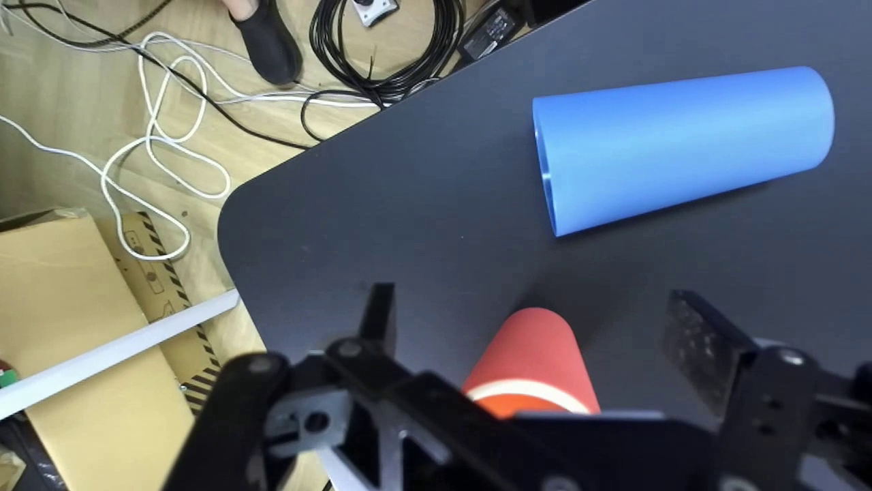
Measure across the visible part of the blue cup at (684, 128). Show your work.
Actual size ≈ 7.0 cm
Endpoints: (678, 81), (695, 200)
Size in the image = √((695 - 678)² + (200 - 81)²) = 120 px
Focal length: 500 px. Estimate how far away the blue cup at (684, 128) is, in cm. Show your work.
Depth = focal length · actual size / size in the image = 500 · 7.0 / 120 = 29.2 cm
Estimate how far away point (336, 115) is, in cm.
118.9
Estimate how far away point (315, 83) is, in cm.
118.5
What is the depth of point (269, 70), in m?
1.16
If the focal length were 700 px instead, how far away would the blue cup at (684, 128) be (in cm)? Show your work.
Depth = focal length · actual size / size in the image = 700 · 7.0 / 120 = 40.8 cm
